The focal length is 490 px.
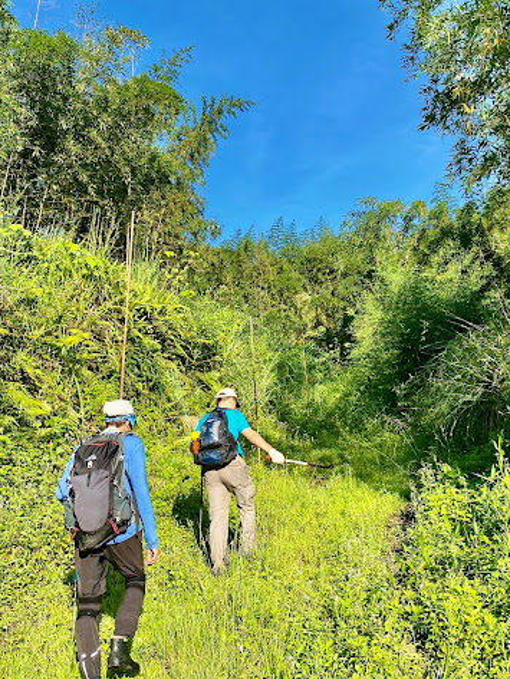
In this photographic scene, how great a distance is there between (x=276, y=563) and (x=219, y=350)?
475cm

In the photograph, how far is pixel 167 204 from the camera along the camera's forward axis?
12.9 meters

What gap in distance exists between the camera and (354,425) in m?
9.18

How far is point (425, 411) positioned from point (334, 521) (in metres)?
3.64

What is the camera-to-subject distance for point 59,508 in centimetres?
429

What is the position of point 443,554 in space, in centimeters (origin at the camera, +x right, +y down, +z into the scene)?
(130, 149, 364)

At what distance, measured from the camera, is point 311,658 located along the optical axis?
2.94m

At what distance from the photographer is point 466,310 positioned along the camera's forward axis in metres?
8.69

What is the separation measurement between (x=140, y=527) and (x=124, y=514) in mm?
252

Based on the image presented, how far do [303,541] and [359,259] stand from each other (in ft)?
52.8

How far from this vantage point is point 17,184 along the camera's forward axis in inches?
407

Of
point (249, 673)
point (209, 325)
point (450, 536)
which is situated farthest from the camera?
point (209, 325)

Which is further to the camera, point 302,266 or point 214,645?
point 302,266

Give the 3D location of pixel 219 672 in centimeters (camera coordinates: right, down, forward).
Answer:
(-21, 186, 291)

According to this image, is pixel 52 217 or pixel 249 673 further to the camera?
pixel 52 217

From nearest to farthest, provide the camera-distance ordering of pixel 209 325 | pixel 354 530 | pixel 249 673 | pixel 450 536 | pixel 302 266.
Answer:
pixel 249 673, pixel 450 536, pixel 354 530, pixel 209 325, pixel 302 266

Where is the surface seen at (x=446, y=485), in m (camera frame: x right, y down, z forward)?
(1.66, 1.26, 4.52)

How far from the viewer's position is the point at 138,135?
1251cm

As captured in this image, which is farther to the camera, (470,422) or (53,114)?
(53,114)

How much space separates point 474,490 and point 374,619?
197 centimetres

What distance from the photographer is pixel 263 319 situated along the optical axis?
13.2 metres

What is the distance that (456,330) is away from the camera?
863 centimetres

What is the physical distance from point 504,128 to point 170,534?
5957mm
